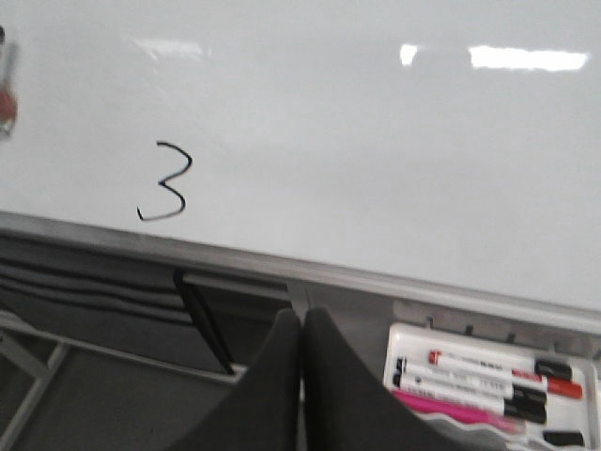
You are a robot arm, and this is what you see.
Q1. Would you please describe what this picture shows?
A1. A glossy white board with a black squiggle like the number 3 drawn on it sits above a white tray of red, black and pink markers, with a dark gripper at the bottom edge.

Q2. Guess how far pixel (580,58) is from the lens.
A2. Approximately 29.3cm.

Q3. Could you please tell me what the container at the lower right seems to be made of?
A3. It seems to be made of plastic.

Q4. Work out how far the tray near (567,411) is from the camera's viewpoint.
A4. Approximately 45.0cm.

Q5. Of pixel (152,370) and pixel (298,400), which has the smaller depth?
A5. Pixel (298,400).

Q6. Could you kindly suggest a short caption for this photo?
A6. A handwritten 3 on a whiteboard, with markers in a tray nearby.

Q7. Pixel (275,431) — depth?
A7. Approximately 6.5cm.

